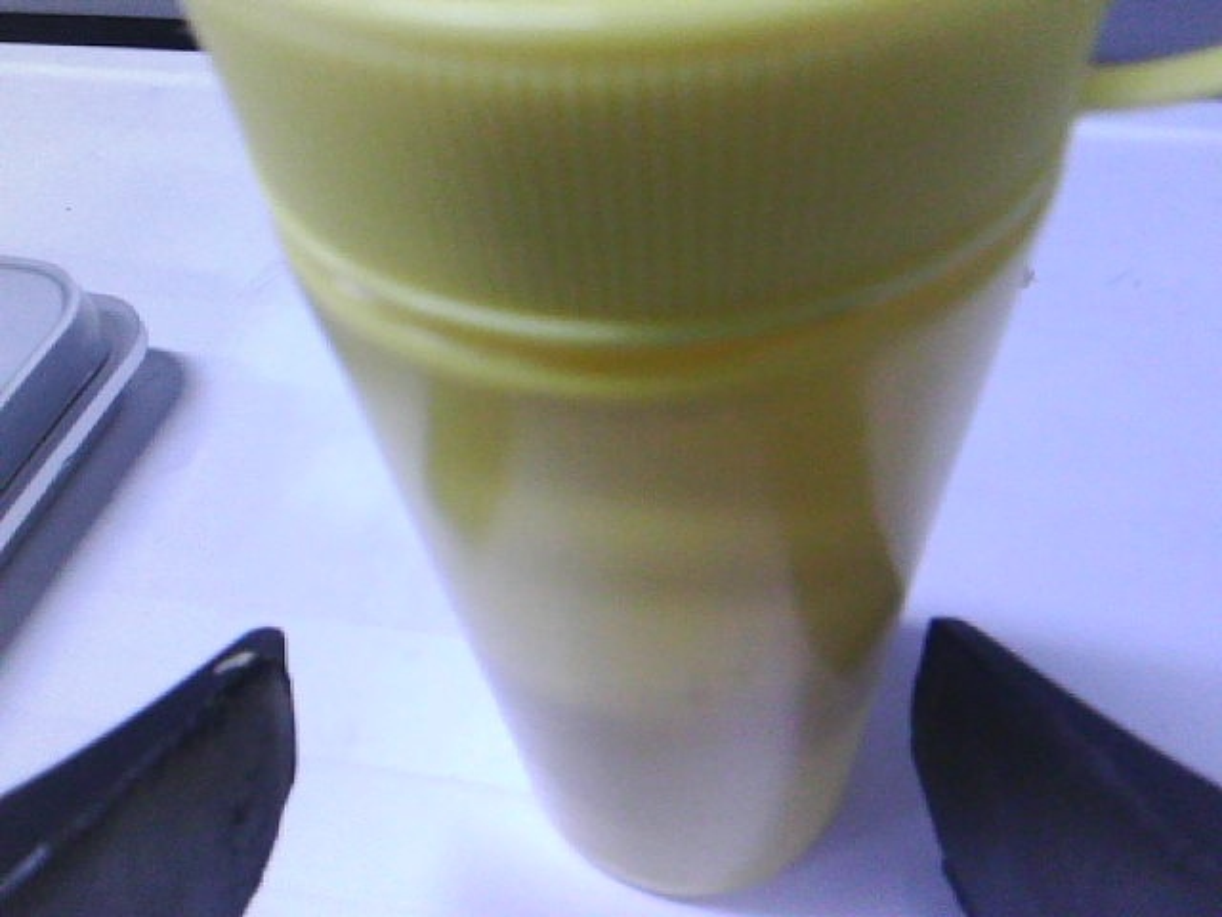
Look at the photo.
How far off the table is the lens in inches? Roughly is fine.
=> The camera is at 7 inches.
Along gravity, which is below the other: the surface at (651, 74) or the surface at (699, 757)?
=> It's the surface at (699, 757).
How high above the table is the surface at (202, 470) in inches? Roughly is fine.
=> Its height is 0 inches.
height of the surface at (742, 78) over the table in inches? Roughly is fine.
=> It's 6 inches up.
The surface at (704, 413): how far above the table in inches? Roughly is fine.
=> Its height is 5 inches.
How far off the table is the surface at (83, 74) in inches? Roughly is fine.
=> It's 0 inches up.
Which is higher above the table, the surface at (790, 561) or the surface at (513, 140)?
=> The surface at (513, 140) is higher.
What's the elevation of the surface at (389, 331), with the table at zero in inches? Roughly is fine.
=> It's 5 inches up.
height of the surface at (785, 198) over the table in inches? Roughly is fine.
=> It's 6 inches up.
